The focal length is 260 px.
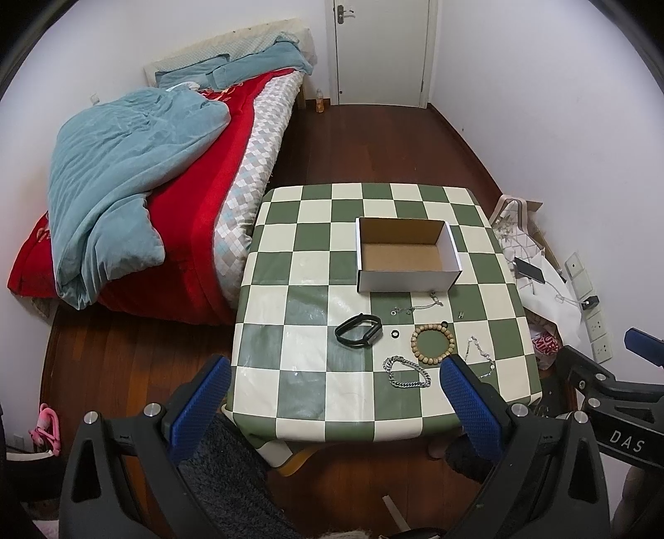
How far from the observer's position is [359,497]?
581 millimetres

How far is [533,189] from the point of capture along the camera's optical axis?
2.902 feet

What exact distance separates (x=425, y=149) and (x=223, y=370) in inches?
73.56

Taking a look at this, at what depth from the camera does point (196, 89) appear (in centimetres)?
133.0

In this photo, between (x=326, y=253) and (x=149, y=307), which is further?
(x=149, y=307)

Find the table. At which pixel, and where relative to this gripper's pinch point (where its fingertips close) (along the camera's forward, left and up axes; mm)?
(290,398), offset (239, 69, -151)

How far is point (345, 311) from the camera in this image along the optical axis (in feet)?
1.465

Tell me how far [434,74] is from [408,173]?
139.1 cm

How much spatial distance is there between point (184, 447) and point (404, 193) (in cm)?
65.9

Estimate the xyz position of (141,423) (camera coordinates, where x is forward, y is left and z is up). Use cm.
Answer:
(5.4, 6.2, -4.5)

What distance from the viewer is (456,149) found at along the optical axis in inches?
61.64

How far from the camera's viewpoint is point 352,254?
0.512 m

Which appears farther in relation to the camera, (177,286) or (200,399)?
(177,286)

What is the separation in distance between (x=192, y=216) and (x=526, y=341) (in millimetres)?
780

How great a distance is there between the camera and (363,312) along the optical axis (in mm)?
444

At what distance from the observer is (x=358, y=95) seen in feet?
6.330

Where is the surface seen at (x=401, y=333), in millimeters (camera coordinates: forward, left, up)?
(421, -116, -90)

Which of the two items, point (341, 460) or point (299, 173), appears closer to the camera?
point (341, 460)
